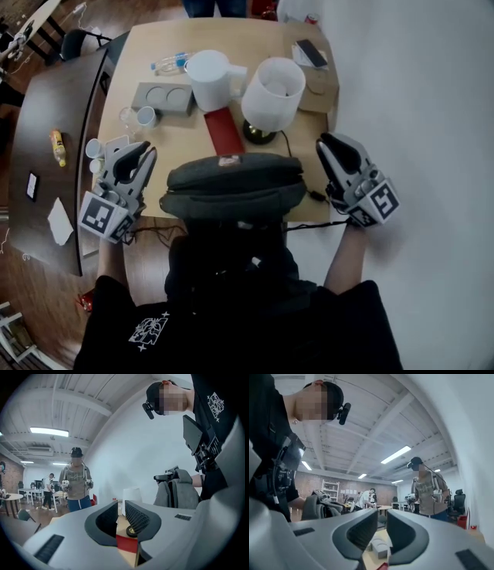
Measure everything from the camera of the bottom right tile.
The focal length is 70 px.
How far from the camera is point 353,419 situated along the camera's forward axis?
66.06 inches

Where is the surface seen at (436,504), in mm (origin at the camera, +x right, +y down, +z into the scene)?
(798, 417, 660)

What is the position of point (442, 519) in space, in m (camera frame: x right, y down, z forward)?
(0.894, 0.629, 0.589)

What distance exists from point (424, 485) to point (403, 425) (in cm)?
174.7

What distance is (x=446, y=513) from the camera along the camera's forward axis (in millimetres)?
585

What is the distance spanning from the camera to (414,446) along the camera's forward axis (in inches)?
95.19

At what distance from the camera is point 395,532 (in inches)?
3.21

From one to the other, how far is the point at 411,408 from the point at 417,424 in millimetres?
514

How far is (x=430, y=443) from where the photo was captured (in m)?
1.861

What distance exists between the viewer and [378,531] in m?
0.788

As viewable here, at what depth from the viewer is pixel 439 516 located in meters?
0.621

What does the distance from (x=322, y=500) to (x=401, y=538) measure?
15.60 inches

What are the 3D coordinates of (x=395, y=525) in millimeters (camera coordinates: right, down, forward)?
(31, 73, 82)

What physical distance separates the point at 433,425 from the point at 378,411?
161.8 cm

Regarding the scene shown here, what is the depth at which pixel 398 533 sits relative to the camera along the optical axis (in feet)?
0.250

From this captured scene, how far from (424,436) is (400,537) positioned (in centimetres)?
279.4

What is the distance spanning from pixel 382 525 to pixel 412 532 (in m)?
1.237

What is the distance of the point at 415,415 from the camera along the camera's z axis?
134.3 centimetres
